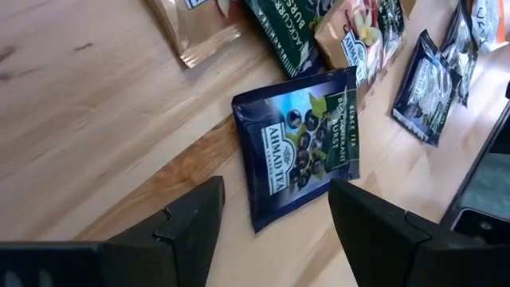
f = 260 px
what correction lines the end effector up with the blue sachet at (296, 147)? horizontal and vertical
(in mm)
right: 8, up: 14

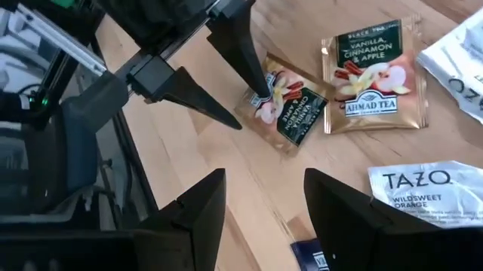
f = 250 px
what correction lines the end effector up with the white Tazo sachet at (433, 191)? horizontal and vertical
(in mm)
right: 100, down: 25

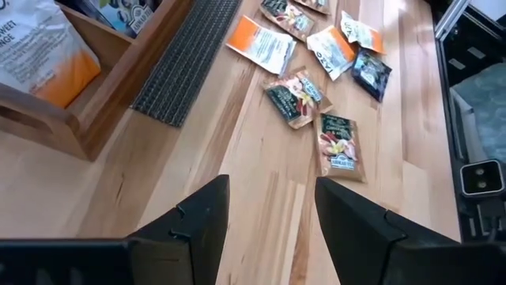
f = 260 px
what correction lines the end effector up with the white-and-orange sachet at (35, 55)? horizontal and vertical
(in mm)
left: 150, up: 53

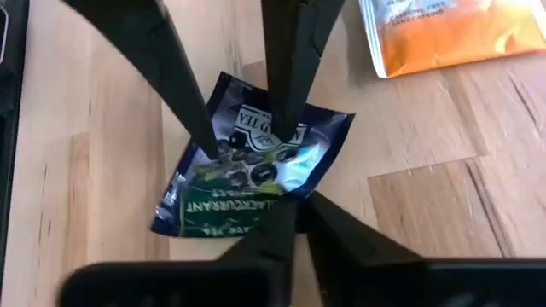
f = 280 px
what correction lines the end effector up with the orange sachet at (444, 30)? horizontal and vertical
(in mm)
right: 45, up: 62

